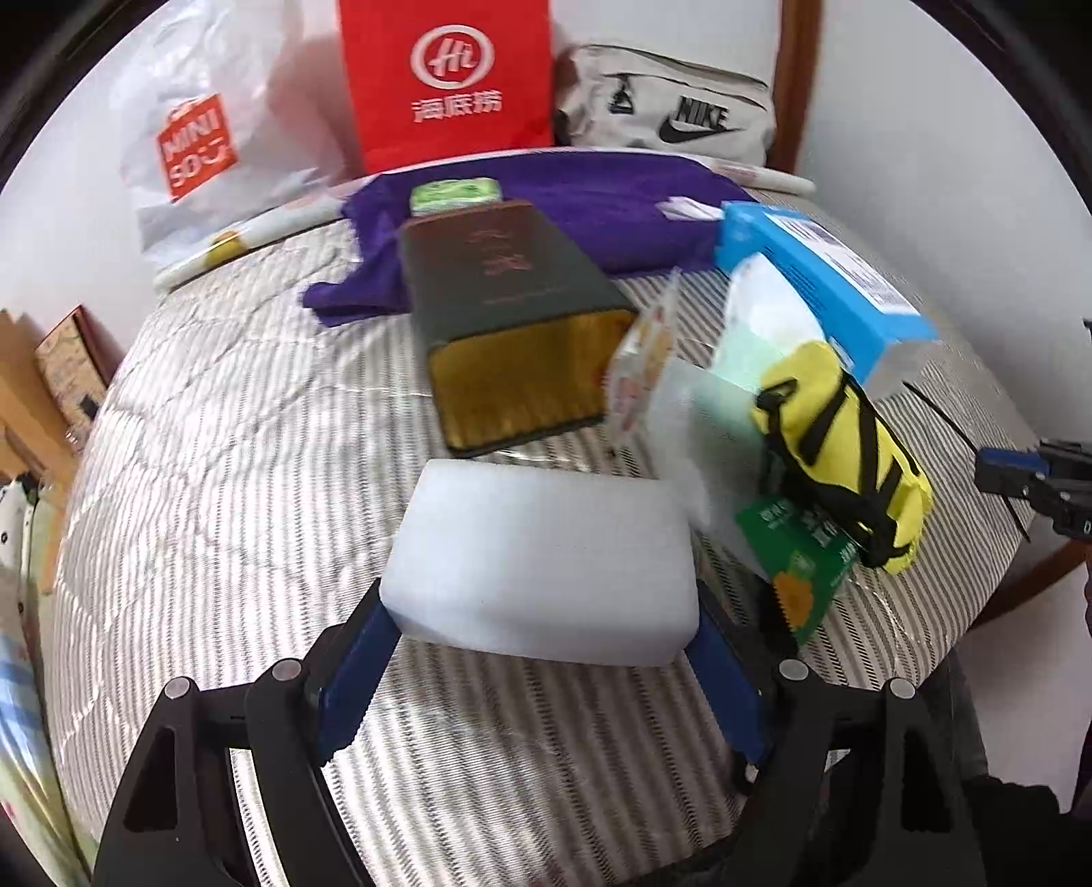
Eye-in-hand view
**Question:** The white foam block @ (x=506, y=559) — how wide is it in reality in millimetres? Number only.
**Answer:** 51

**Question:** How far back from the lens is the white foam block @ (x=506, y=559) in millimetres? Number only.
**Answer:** 99

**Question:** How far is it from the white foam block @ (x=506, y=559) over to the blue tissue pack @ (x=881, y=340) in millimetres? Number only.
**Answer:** 210

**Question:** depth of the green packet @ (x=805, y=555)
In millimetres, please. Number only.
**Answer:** 124

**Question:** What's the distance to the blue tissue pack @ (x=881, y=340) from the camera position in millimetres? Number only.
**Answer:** 153

